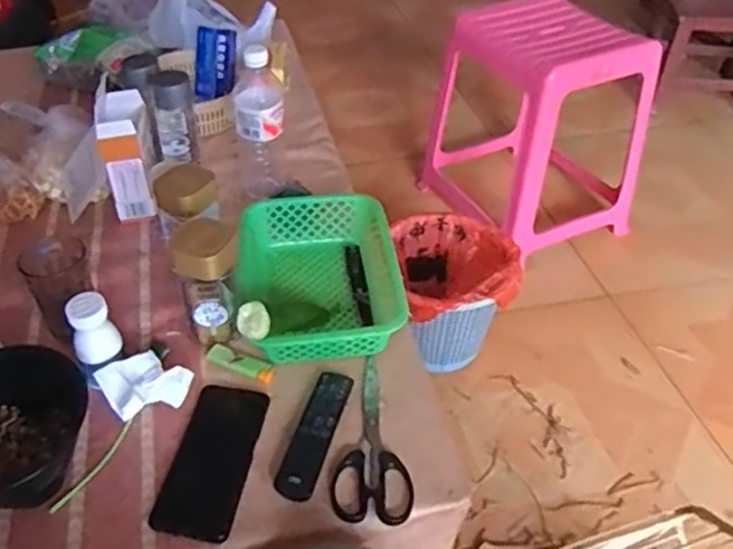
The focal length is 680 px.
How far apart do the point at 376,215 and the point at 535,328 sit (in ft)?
2.045

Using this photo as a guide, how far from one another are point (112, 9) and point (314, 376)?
1894 mm

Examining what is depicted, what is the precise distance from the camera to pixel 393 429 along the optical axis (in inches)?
27.62

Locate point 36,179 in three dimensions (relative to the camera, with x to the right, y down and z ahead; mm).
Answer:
(-490, -141, 958)

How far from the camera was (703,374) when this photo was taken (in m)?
1.335

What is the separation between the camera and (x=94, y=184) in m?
0.897

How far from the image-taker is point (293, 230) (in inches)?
35.05

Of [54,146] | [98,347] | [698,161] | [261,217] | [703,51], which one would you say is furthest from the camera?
[703,51]

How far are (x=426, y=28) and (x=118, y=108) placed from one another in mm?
1777

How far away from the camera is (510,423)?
1.229 metres

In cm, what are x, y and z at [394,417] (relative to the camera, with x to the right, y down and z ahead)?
(2.6, 14.5, 71.4)

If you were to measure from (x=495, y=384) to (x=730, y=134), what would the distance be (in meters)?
1.050

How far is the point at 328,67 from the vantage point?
2.072 meters

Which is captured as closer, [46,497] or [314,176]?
[46,497]

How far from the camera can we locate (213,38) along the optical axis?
1.121m

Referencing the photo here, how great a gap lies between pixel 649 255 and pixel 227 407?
98.5cm

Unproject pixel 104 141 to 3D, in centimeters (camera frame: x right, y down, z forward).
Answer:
(-33.9, -17.2, 84.1)

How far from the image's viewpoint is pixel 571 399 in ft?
4.190

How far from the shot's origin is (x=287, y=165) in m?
1.010

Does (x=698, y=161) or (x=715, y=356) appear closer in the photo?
(x=715, y=356)

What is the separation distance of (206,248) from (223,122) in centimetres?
44.9

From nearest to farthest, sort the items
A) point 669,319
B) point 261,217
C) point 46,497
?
point 46,497, point 261,217, point 669,319

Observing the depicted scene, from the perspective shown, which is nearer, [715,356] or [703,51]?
[715,356]
